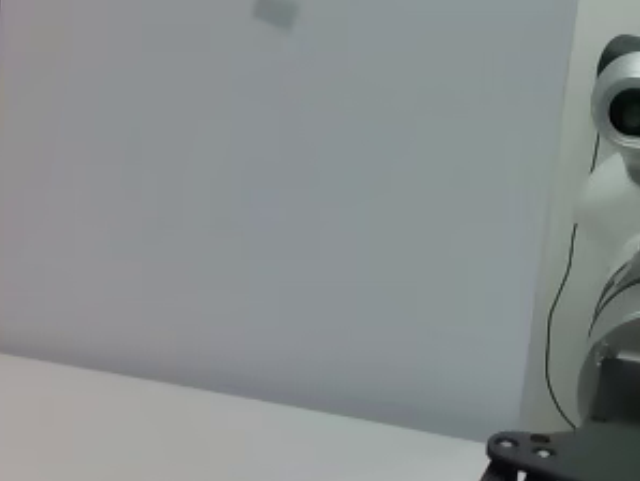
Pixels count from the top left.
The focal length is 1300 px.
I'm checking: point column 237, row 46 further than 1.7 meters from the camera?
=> no
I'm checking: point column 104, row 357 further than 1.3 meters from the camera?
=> no
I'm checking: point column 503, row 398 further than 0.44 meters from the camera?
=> yes
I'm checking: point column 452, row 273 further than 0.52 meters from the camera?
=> yes
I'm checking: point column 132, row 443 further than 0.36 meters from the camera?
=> yes
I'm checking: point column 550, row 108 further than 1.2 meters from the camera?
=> no
